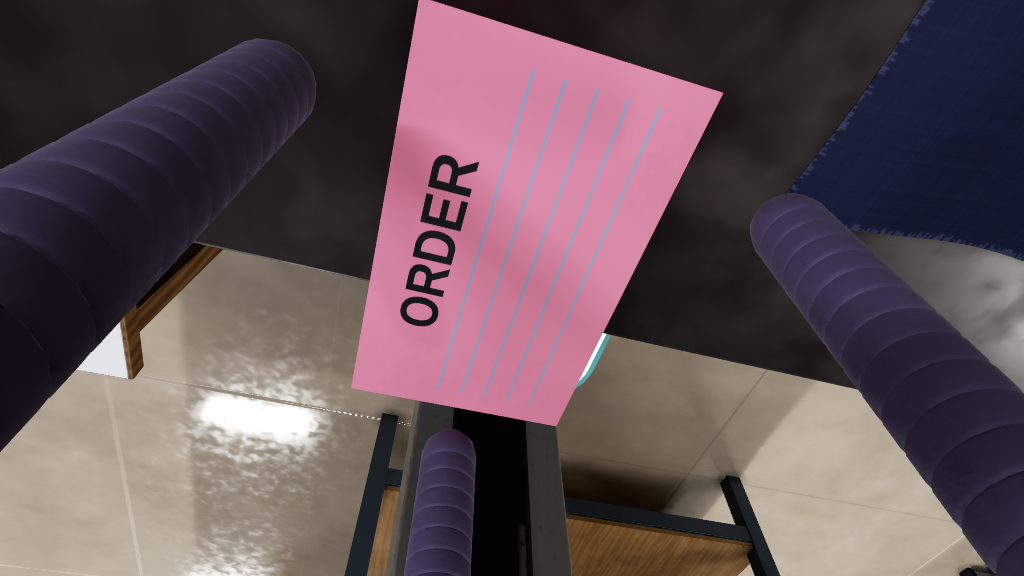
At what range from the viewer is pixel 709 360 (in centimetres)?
154.2

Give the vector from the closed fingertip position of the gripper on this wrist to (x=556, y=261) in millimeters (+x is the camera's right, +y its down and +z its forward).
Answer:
(14, -3, 22)

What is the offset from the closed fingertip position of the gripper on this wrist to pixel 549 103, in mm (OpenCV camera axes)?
(10, -41, -5)

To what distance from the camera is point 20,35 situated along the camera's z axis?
214 millimetres

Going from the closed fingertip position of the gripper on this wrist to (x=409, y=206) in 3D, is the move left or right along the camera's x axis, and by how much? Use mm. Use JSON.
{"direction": "left", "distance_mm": 28}

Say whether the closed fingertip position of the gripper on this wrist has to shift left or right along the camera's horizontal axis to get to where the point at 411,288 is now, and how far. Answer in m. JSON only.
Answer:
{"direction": "left", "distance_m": 0.030}

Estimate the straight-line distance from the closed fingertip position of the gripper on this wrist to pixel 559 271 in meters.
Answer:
0.03

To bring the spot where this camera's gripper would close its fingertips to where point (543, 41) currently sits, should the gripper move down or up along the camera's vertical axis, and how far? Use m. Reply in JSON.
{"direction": "up", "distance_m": 0.053}

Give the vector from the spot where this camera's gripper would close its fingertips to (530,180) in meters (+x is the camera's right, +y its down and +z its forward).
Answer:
(0.006, -0.024, 0.007)

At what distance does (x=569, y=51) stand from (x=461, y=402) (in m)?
0.12

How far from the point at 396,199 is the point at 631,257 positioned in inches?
2.76

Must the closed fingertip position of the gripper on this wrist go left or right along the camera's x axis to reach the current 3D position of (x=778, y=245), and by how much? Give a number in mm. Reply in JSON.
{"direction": "right", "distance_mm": 57}

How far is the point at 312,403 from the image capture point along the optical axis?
5.302 feet

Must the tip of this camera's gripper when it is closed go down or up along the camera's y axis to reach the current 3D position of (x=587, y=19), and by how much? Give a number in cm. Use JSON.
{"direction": "up", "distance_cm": 10.0}

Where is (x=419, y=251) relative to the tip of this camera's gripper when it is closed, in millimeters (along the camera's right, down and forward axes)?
(-26, -6, 19)

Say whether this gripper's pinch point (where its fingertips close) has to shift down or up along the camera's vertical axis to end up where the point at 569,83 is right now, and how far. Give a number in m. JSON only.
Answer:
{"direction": "up", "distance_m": 0.045}

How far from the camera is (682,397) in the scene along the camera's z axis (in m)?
1.63

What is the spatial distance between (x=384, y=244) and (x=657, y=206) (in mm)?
79

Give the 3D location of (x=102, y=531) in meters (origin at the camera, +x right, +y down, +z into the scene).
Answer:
(-1.480, 0.880, 1.978)

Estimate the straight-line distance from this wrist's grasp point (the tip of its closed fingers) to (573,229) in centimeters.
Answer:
2.7
